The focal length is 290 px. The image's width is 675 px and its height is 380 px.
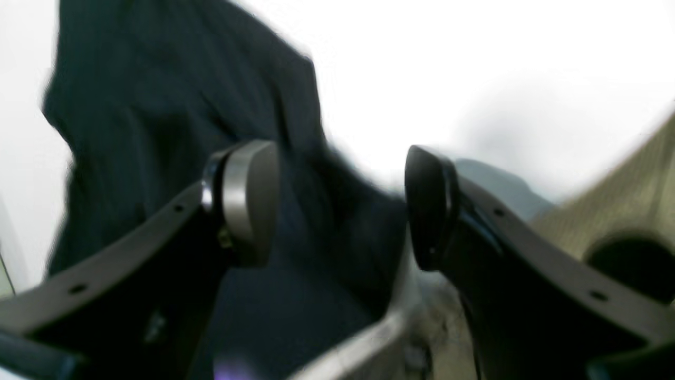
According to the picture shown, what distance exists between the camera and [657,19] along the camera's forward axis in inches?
4.07

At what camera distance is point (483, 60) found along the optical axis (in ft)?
0.43

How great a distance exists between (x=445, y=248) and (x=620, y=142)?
9.6cm

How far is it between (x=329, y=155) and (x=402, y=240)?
0.07m

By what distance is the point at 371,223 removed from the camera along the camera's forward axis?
175mm

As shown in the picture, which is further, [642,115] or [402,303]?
[402,303]

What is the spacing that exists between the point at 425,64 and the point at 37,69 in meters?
0.50

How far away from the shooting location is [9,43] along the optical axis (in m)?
0.40

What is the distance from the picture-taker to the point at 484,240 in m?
0.07

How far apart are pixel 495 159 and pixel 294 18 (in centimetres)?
13.9

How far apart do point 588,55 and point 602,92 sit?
0.02 m

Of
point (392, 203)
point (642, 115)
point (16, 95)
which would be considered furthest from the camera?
point (16, 95)

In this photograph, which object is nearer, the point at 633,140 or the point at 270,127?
the point at 633,140

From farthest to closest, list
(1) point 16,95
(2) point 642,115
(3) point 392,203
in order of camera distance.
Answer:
(1) point 16,95
(3) point 392,203
(2) point 642,115

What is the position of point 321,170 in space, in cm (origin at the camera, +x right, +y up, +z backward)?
(-1.1, 1.3, -18.6)

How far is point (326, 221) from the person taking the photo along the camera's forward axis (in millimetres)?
187

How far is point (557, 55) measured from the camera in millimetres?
120

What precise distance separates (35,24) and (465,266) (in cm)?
54.2

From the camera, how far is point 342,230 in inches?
7.23

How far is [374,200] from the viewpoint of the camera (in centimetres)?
17.3

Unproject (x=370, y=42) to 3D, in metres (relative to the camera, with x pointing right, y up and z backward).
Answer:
(0.017, 0.079, -0.155)

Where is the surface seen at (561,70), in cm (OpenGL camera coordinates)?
(9.4, 5.0, -12.0)
